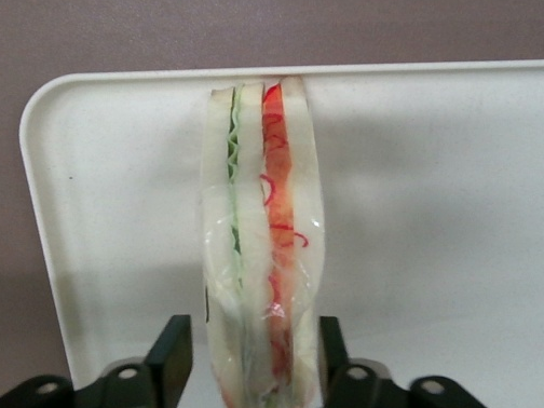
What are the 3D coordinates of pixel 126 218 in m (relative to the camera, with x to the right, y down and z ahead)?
(-0.079, 0.008, 0.231)

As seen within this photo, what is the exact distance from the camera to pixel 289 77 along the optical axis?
0.208 meters

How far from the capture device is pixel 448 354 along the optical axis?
258mm

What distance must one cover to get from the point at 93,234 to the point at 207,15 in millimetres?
131

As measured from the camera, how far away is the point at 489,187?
226 mm

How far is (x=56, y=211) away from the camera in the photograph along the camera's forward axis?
0.228m

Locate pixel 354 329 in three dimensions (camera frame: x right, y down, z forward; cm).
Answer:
(5.0, 7.6, 25.2)

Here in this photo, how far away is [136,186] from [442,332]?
200 millimetres

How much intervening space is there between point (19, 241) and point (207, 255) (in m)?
0.145

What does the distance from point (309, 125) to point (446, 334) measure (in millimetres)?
161

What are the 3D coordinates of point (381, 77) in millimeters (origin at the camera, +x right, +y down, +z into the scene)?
(56, -64, 209)

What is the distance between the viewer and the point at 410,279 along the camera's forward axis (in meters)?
0.243

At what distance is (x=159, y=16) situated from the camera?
203 millimetres

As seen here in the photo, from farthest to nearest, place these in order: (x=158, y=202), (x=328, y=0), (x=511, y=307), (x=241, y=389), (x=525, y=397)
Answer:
1. (x=525, y=397)
2. (x=511, y=307)
3. (x=158, y=202)
4. (x=328, y=0)
5. (x=241, y=389)

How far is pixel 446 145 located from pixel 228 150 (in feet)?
0.390

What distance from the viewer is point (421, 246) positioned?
23.6 cm

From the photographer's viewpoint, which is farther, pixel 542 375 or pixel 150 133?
pixel 542 375

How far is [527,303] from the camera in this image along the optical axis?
0.248 meters

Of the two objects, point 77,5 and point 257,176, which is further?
point 77,5

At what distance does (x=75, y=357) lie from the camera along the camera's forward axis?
0.251 m

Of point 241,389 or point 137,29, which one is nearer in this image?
point 241,389

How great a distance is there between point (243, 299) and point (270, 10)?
13.9 cm

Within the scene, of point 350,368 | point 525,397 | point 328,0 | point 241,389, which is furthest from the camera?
point 525,397
